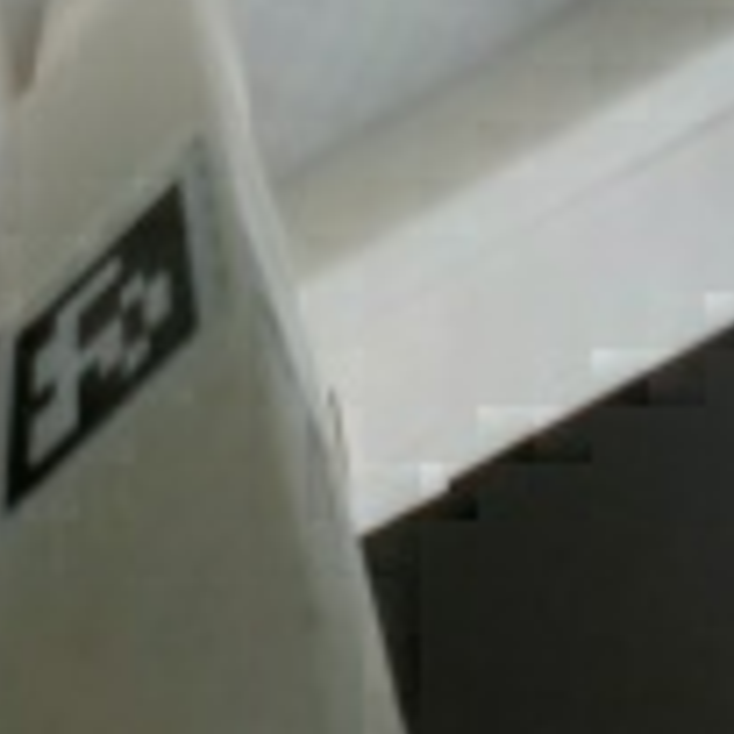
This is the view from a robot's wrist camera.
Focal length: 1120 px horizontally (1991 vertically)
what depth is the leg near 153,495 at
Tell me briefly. Around 8.8 centimetres.
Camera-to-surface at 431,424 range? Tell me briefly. Roughly 18.4 centimetres from the viewpoint.
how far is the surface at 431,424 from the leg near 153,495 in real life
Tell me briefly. About 10.0 centimetres, straight-line.
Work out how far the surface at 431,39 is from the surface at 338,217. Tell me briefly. roughly 2.7 centimetres
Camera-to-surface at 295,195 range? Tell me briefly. Roughly 19.1 centimetres.
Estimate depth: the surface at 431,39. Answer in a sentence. The depth is 19.5 centimetres.
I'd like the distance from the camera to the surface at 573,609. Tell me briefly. Roughly 23.5 centimetres.
